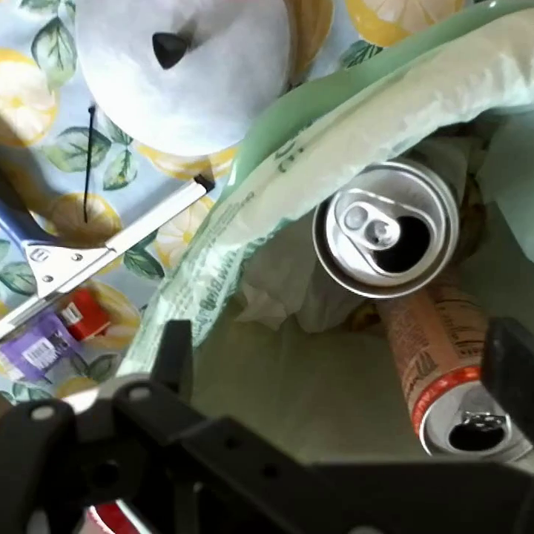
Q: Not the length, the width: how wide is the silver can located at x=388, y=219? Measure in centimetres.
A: About 5.4cm.
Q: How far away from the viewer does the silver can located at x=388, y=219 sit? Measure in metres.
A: About 0.206m.
